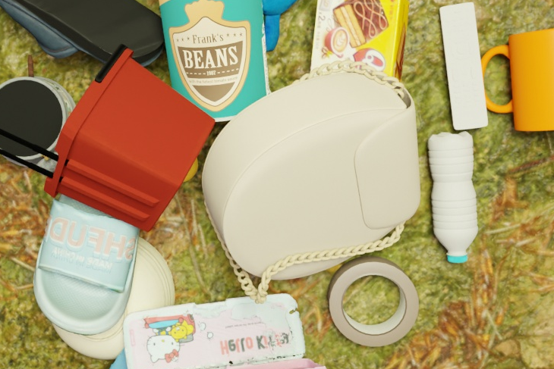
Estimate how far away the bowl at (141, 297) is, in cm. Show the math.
Edge pixels: (163, 257), (73, 350)
Physical size ≈ 14.4 cm
Apparent size = √((163 - 73)² + (350 - 257)²) = 129 px
Focal length ≈ 700 px
Depth = focal length · physical size / apparent size = 700 · 14.4 / 129 = 78.1 cm
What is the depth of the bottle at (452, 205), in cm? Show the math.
Edge pixels: (448, 132), (457, 262)
Physical size ≈ 13.7 cm
Apparent size = √((457 - 448)² + (262 - 132)²) = 130 px
Depth = focal length · physical size / apparent size = 700 · 13.7 / 130 = 73.8 cm
